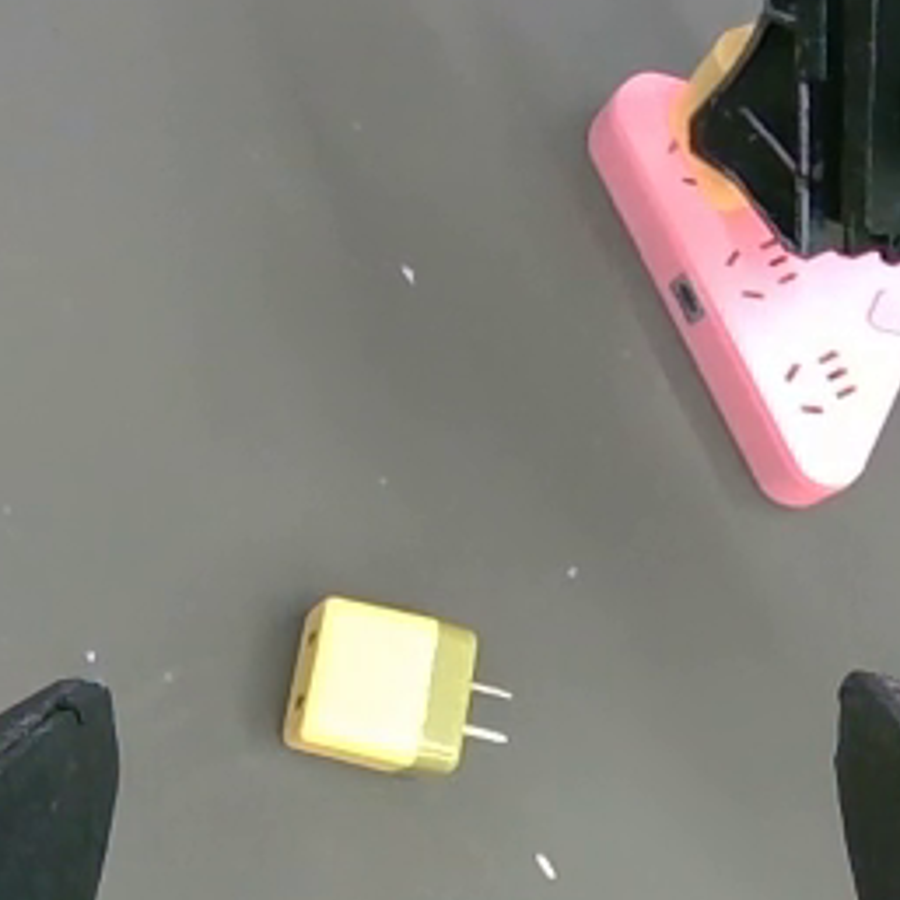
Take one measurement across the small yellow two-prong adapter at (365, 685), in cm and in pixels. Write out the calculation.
Real size ≈ 4.7 cm
Endpoints: (295, 670), (466, 707)
Size in pixels = √((466 − 295)² + (707 − 670)²) = 175 px
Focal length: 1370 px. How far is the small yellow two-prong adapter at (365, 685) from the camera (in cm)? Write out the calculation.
Depth = focal length × real size / size in pixels = 1370 × 4.7 / 175 = 36.8 cm
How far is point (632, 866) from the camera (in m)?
0.410
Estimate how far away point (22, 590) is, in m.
0.362
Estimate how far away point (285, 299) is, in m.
0.413
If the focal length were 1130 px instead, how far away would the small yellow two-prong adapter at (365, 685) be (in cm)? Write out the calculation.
Depth = focal length × real size / size in pixels = 1130 × 4.7 / 175 = 30.3 cm
